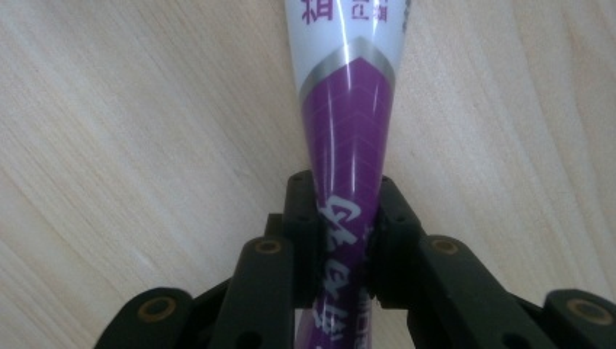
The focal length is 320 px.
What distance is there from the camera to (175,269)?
0.396ft

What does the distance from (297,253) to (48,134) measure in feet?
0.322

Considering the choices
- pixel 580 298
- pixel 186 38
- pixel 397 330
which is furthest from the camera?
pixel 397 330

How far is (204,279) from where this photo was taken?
0.122 metres

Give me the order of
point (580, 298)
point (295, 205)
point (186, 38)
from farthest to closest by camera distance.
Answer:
point (186, 38), point (295, 205), point (580, 298)

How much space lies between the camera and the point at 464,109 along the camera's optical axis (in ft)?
0.339

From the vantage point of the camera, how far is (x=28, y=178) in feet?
0.368

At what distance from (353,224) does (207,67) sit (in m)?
0.068

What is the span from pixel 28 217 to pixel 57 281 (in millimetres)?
27

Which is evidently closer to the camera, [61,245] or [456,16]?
[456,16]

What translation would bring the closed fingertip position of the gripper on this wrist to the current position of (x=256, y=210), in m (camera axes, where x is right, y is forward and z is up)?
(-0.027, 0.001, -0.006)

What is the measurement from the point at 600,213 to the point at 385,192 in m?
0.088

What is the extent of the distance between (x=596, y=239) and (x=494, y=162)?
0.050 meters

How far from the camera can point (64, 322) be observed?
0.420 feet

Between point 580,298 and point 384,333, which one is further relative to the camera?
point 384,333

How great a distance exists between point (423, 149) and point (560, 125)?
4.5 cm

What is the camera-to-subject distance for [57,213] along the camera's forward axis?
115mm

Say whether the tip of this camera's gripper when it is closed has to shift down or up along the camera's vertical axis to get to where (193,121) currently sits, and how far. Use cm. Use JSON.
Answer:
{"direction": "up", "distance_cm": 2.4}

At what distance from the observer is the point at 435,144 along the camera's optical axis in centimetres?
10.6

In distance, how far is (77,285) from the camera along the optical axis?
0.123 meters

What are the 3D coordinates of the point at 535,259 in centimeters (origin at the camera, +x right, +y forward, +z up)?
(8.5, 11.7, -3.2)

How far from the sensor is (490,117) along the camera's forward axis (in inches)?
4.08

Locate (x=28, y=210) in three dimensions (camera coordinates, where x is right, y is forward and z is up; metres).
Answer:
(-0.103, 0.115, -0.013)

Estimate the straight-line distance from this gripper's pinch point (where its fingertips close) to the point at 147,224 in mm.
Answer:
69

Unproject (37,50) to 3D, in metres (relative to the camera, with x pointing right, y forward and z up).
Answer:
(-0.087, 0.101, 0.040)

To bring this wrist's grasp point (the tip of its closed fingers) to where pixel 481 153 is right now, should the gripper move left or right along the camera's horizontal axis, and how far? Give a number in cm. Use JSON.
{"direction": "right", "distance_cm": 5.0}

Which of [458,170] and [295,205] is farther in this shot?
[458,170]
